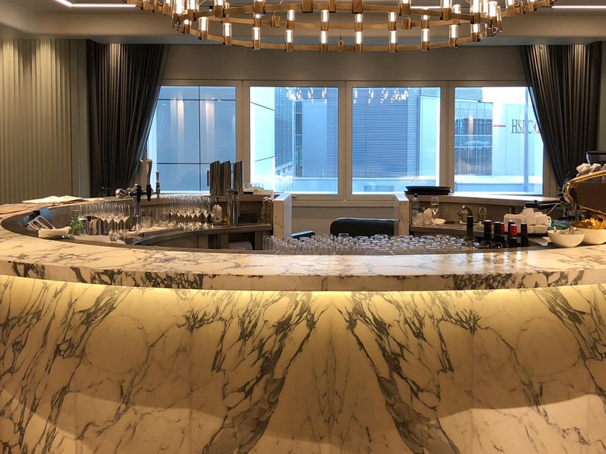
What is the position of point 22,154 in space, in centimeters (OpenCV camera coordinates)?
(-334, -87, 949)

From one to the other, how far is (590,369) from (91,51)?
807cm

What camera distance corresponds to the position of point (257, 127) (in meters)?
10.6

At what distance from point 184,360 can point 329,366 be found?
0.64 metres

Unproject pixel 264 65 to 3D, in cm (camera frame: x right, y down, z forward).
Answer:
(-51, -218, 1046)

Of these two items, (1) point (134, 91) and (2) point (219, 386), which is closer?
(2) point (219, 386)

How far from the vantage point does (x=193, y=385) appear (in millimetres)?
3517

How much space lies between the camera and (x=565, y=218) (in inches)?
209

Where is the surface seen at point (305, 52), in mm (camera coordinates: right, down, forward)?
(37, -2352, 10410)

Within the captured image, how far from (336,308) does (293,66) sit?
24.5 ft

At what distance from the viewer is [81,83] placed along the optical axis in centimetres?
987

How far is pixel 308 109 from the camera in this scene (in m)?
10.6

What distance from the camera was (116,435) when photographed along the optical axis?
12.0 ft

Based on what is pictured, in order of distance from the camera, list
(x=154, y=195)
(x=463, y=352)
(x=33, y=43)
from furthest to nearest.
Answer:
(x=33, y=43), (x=154, y=195), (x=463, y=352)

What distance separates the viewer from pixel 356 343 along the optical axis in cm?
341

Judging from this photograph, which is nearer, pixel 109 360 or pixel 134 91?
pixel 109 360

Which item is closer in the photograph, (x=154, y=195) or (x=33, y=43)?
(x=154, y=195)

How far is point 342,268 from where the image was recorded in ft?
10.5

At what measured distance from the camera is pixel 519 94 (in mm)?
10299

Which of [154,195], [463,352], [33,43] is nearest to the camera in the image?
[463,352]

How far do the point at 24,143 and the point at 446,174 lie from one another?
537cm

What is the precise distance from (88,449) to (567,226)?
2.76 meters

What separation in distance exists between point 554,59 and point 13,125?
22.2ft
